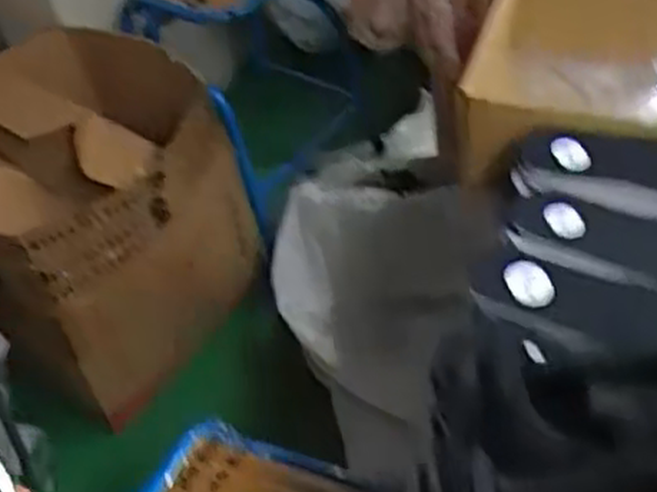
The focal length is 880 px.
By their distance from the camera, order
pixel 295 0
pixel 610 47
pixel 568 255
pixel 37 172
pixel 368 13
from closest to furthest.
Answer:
pixel 568 255, pixel 610 47, pixel 37 172, pixel 368 13, pixel 295 0

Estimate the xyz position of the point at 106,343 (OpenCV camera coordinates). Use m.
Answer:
(-0.313, 0.139, 1.286)

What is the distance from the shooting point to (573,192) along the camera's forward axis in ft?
2.010

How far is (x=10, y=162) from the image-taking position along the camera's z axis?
1.183 metres

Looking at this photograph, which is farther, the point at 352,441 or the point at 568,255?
the point at 352,441

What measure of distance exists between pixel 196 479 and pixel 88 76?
769mm

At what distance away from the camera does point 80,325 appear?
1260 mm

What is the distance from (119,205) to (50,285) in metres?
0.149

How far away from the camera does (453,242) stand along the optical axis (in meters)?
1.299

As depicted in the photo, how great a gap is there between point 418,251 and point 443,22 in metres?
0.344

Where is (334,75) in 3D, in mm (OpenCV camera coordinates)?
(12, -333, 1724)

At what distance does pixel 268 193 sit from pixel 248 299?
21.1 cm

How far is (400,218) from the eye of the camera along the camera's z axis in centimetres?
136.8

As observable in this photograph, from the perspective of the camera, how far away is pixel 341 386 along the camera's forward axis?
4.279ft

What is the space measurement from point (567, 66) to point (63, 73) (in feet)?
2.839

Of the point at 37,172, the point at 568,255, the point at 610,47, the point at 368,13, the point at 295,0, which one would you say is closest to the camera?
the point at 568,255

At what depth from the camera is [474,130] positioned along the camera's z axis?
70.6 cm

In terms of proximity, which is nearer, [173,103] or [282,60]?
[173,103]

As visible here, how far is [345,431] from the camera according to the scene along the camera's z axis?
4.358ft

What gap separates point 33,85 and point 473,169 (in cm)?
78.2

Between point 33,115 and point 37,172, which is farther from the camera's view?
point 33,115

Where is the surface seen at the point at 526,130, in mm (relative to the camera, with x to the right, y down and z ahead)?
(156, -91, 685)

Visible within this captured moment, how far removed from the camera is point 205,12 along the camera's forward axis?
1.373m
